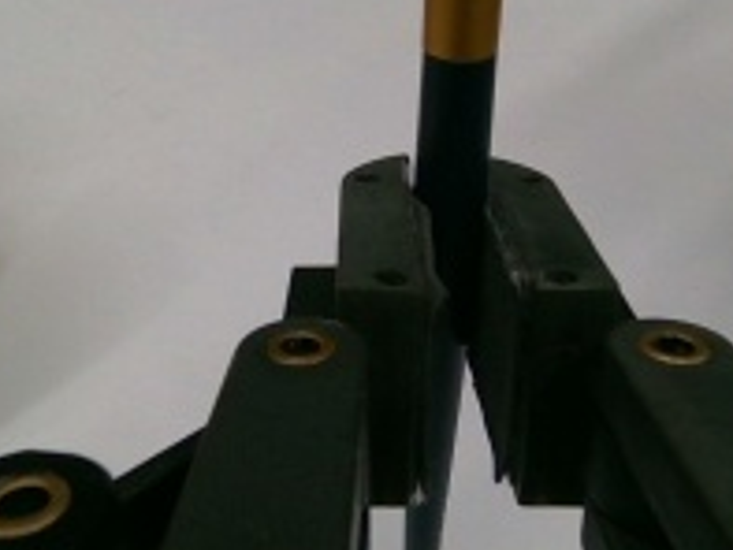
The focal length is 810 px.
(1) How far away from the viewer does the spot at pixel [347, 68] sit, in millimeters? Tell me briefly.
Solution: Seen from the camera, the spot at pixel [347, 68] lies at a depth of 293mm.
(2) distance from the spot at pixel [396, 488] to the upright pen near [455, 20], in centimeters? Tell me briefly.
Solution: Straight-line distance, the spot at pixel [396, 488] to the upright pen near [455, 20]: 5.0cm.
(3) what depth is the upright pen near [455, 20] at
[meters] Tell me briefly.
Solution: Measured from the camera, the upright pen near [455, 20] is 0.085m away.
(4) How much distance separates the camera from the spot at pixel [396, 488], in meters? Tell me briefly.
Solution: The z-distance from the camera to the spot at pixel [396, 488] is 0.085m.
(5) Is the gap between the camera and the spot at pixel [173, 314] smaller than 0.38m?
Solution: Yes
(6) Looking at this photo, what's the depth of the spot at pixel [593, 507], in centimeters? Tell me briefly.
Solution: In camera coordinates, the spot at pixel [593, 507] has a depth of 8.2cm.
